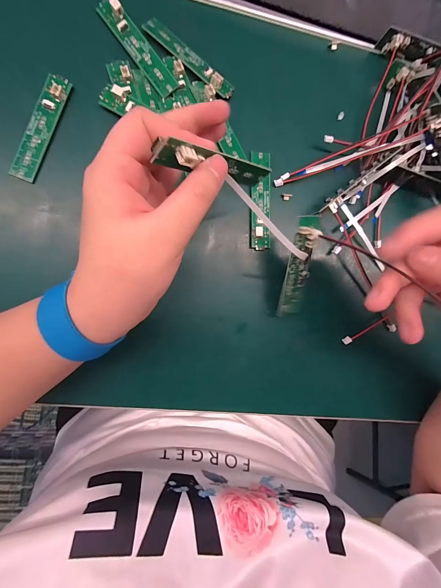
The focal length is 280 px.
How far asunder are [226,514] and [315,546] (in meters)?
0.06

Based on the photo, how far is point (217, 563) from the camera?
15.1cm

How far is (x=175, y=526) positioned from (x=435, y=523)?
0.23 metres

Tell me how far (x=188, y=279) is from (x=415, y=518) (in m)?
0.28

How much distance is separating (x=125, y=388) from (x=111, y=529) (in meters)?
0.09

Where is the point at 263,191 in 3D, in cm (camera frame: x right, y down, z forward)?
(3.8, -9.0, 24.2)

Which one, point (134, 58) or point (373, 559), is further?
point (134, 58)

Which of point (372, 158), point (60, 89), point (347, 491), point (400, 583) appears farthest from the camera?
point (347, 491)

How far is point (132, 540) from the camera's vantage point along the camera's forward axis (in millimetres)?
144

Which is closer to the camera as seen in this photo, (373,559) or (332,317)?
(373,559)

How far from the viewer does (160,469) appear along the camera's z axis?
0.19 m

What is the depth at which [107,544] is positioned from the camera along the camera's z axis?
0.461 ft

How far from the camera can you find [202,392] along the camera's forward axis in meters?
0.23

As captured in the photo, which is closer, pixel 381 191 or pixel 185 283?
pixel 185 283

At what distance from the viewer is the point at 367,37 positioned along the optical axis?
10.02 inches

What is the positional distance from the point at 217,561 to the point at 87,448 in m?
0.18

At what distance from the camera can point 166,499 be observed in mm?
163

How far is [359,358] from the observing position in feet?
0.85

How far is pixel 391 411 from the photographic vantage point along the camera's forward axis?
263mm

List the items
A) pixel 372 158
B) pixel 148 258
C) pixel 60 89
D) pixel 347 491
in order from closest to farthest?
pixel 148 258 < pixel 60 89 < pixel 372 158 < pixel 347 491

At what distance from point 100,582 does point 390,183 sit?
1.147ft

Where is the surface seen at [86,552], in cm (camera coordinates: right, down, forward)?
(-6.7, 12.9, 13.8)

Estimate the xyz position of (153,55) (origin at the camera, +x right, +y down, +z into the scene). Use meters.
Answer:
(-0.054, -0.192, 0.222)
